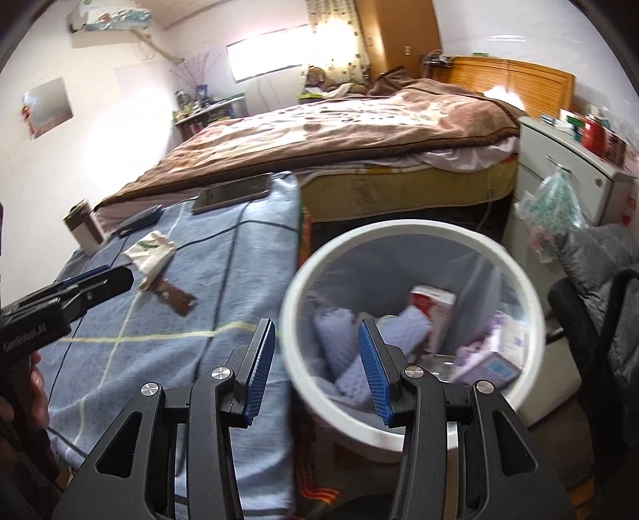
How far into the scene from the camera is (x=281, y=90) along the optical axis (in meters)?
2.232

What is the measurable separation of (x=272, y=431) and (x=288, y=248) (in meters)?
0.211

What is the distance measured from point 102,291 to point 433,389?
179 millimetres

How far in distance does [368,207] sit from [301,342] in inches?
25.05

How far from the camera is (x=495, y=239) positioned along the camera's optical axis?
82.9cm

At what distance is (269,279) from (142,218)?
386 millimetres

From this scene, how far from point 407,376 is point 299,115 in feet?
5.231

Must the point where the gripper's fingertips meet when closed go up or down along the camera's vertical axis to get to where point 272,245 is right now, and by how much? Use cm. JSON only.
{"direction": "up", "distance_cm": 6.1}

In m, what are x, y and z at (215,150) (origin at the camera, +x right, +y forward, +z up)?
(-0.470, 1.032, 0.556)

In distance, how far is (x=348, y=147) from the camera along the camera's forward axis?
0.688 m

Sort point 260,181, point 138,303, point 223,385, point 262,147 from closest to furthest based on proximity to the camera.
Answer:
1. point 223,385
2. point 138,303
3. point 260,181
4. point 262,147

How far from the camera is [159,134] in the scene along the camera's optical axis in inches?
71.52

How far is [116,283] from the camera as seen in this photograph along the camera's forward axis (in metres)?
0.124

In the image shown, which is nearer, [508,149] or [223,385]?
[223,385]

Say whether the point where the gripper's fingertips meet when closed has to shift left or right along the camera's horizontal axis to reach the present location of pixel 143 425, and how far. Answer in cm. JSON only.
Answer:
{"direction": "left", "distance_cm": 5.0}

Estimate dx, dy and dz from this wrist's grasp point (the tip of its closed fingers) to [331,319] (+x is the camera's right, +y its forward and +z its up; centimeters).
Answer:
(1.7, 11.1, -1.7)

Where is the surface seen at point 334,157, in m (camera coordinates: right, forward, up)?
(0.064, 0.691, 0.323)

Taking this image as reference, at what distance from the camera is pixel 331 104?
4.920 feet

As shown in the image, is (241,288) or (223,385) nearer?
(223,385)

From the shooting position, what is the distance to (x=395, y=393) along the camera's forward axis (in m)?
0.070

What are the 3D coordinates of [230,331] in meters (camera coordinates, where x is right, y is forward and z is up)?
(-0.072, 0.202, -0.057)

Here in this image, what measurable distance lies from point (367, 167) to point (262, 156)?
1.063 ft

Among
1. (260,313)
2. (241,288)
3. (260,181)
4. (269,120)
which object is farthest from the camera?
(269,120)

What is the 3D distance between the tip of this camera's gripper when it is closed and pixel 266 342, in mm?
35

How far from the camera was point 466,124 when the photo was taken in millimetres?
649

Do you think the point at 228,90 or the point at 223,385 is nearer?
the point at 223,385

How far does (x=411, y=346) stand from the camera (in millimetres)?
214
